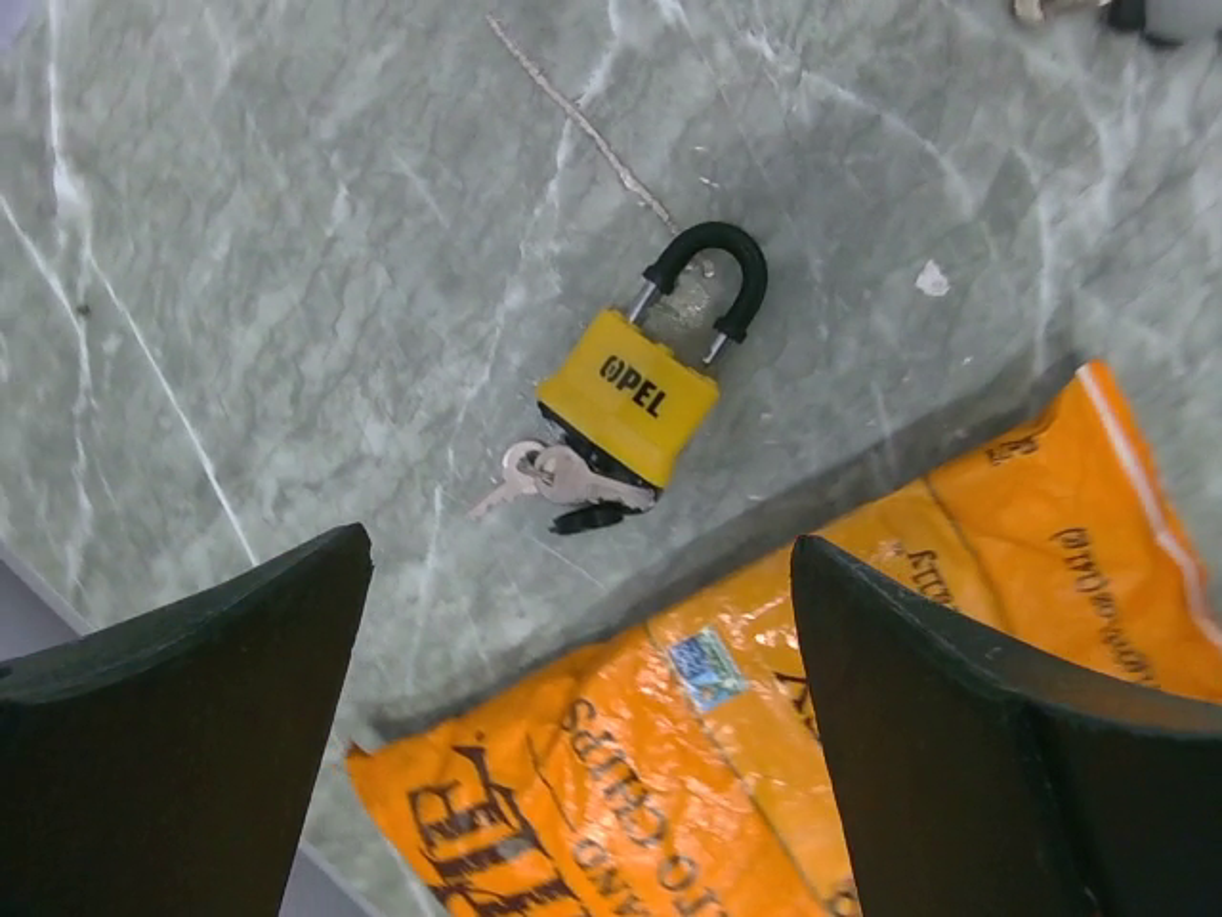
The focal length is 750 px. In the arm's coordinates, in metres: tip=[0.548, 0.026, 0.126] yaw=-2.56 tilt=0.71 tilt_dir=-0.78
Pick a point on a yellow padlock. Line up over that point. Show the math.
Yellow padlock: pixel (631, 400)
Where the gripper would land: (635, 475)
Gap right in the picture ≈ -0.002 m
Gap up in the picture ≈ 0.022 m
Picture right, in the arm's axes = (cos(yaw), sin(yaw)) = (cos(-2.56), sin(-2.56)) = (-0.836, -0.549)
Picture up, in the arm's axes = (-sin(yaw), cos(yaw)) = (0.549, -0.836)
Move = gap right × picture right + gap up × picture up = -0.002 × (-0.836, -0.549) + 0.022 × (0.549, -0.836) = (0.014, -0.017) m
Target = tip + move = (0.548, 0.026) + (0.014, -0.017) = (0.562, 0.009) m
Distance to move = √(0.014² + (-0.017)²) = 0.022 m
Already lined up (within 0.02 m)? 0.022 ≥ 0.02, so no
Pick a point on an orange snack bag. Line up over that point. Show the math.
Orange snack bag: pixel (774, 736)
Where the gripper would land: (635, 475)
Gap right in the picture ≈ 0.045 m
Gap up in the picture ≈ -0.083 m
Picture right, in the arm's axes = (cos(yaw), sin(yaw)) = (cos(-2.56), sin(-2.56)) = (-0.836, -0.549)
Picture up, in the arm's axes = (-sin(yaw), cos(yaw)) = (0.549, -0.836)
Move = gap right × picture right + gap up × picture up = 0.045 × (-0.836, -0.549) + (-0.083) × (0.549, -0.836) = (-0.083, 0.045) m
Target = tip + move = (0.548, 0.026) + (-0.083, 0.045) = (0.465, 0.071) m
Distance to move = √((-0.083)² + 0.045²) = 0.094 m
Already lined up (within 0.02 m)? 0.094 ≥ 0.02, so no
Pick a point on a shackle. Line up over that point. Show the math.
Shackle: pixel (705, 268)
Where the gripper would land: (635, 475)
Gap right in the picture ≈ 0.017 m
Gap up in the picture ≈ 0.062 m
Picture right, in the arm's axes = (cos(yaw), sin(yaw)) = (cos(-2.56), sin(-2.56)) = (-0.836, -0.549)
Picture up, in the arm's axes = (-sin(yaw), cos(yaw)) = (0.549, -0.836)
Move = gap right × picture right + gap up × picture up = 0.017 × (-0.836, -0.549) + 0.062 × (0.549, -0.836) = (0.020, -0.061) m
Target = tip + move = (0.548, 0.026) + (0.020, -0.061) = (0.568, -0.035) m
Distance to move = √(0.020² + (-0.061)²) = 0.064 m
Already lined up (within 0.02 m)? 0.064 ≥ 0.02, so no
